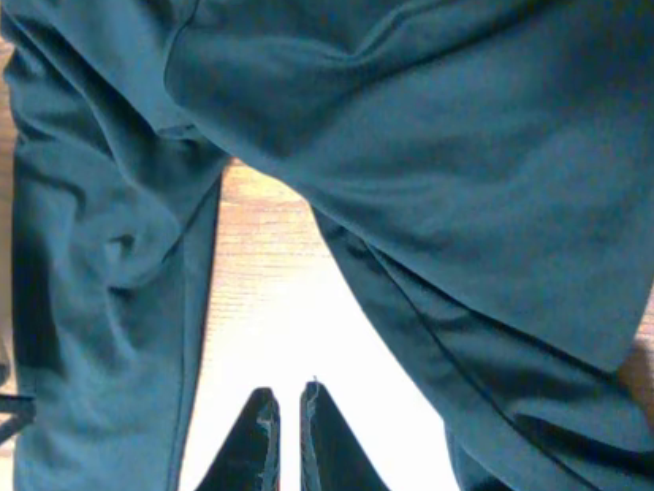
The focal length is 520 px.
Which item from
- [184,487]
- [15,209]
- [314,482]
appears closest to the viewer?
[314,482]

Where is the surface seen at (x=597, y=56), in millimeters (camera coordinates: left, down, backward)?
(-104, -73, -206)

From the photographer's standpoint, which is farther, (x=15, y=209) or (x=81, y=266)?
(x=15, y=209)

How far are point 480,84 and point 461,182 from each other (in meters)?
0.042

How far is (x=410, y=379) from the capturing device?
0.789 feet

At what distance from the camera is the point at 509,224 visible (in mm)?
227

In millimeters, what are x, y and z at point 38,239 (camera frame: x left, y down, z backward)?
(199, -4, -338)

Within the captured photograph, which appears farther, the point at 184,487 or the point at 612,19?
the point at 184,487

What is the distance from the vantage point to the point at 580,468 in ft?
0.695

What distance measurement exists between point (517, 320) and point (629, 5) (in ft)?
0.422

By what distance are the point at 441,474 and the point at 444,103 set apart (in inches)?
6.74

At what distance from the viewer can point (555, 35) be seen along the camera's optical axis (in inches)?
8.27

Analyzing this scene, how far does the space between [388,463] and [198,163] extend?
183mm

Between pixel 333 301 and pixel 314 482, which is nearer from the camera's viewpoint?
pixel 314 482

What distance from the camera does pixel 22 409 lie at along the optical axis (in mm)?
311

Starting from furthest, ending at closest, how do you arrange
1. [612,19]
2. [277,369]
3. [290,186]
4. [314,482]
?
[277,369] > [290,186] > [612,19] > [314,482]

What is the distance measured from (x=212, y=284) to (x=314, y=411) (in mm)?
218

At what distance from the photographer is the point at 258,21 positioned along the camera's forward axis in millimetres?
249

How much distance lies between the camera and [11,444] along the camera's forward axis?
370 mm

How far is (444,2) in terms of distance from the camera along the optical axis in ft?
0.731

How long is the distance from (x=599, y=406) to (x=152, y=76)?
265 millimetres

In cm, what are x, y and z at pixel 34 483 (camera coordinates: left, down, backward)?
(21.1, 17.2, -35.4)

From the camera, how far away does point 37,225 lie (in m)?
0.338
